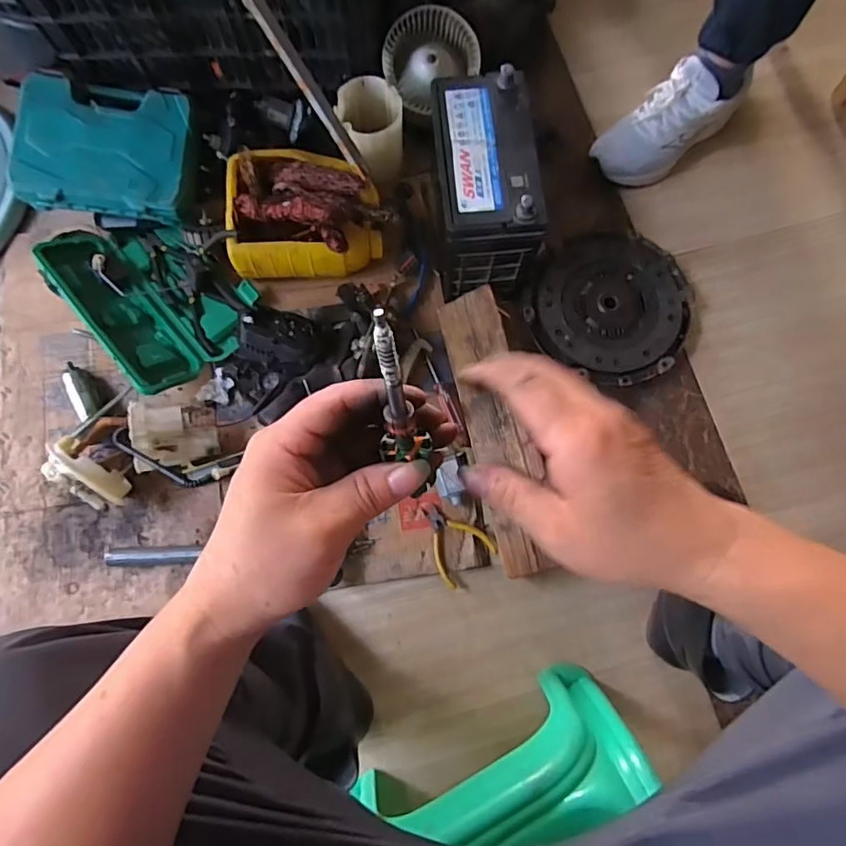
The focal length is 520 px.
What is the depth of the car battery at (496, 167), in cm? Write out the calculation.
Opposite edges: (483, 75), (498, 293)
Actual span ≈ 31.0 cm
Span in the image = √((498 - 483)² + (293 - 75)²) = 219 px
Distance from the camera = focal length · actual span / span in the image = 520 · 31.0 / 219 = 73.6 cm
